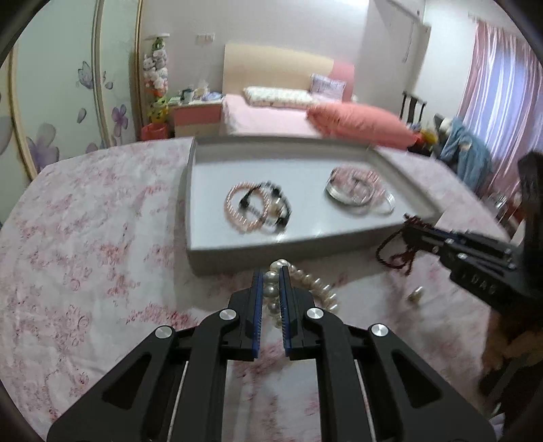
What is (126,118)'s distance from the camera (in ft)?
4.36

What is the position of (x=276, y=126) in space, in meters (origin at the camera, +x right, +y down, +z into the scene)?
(0.035, -0.628, 1.292)

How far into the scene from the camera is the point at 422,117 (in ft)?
6.79

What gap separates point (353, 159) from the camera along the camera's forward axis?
1.162ft

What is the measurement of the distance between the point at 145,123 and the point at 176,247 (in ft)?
7.20

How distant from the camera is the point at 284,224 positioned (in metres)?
0.21

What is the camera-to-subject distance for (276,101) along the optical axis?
157.6cm

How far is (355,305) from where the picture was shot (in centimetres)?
15.8

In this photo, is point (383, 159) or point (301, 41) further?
point (301, 41)

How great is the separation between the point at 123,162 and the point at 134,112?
6.139 ft

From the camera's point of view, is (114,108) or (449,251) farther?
(114,108)

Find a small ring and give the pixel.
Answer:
(415, 295)

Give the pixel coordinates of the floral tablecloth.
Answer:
(85,272)

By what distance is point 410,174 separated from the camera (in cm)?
37.9

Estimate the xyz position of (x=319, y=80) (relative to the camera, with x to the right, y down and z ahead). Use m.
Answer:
(0.513, -1.467, 1.796)

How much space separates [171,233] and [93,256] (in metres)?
0.09

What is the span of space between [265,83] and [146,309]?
220.3 centimetres

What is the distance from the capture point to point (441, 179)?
1.359ft

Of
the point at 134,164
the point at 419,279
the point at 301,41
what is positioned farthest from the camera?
the point at 301,41
